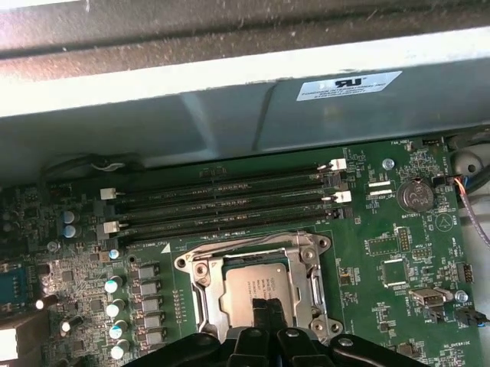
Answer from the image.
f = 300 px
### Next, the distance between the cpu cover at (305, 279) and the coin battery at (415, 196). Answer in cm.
9 cm

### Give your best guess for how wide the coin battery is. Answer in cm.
2 cm

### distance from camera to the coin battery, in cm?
20 cm

